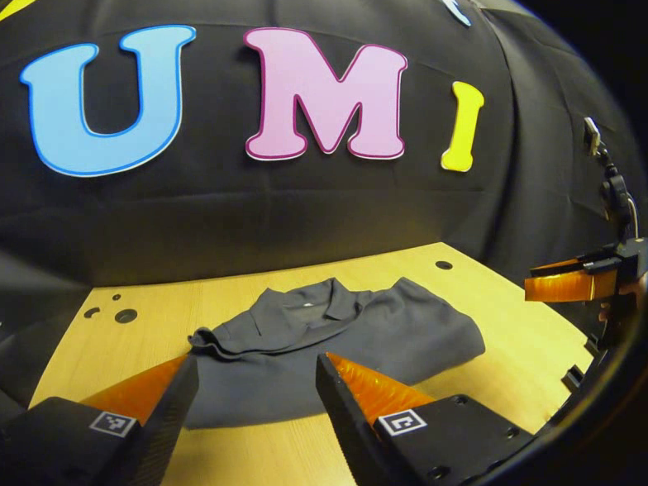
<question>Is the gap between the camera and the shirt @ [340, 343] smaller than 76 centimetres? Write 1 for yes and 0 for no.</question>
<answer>1</answer>
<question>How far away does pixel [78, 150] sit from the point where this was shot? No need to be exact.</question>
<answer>Approximately 27 centimetres.</answer>
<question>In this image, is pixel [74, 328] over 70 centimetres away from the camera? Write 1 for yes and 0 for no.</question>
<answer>0</answer>
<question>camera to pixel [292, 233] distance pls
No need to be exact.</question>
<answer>Approximately 60 centimetres.</answer>
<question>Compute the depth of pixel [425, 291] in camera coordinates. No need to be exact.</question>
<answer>Approximately 55 centimetres.</answer>
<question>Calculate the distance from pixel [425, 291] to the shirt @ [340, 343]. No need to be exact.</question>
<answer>Approximately 24 centimetres.</answer>
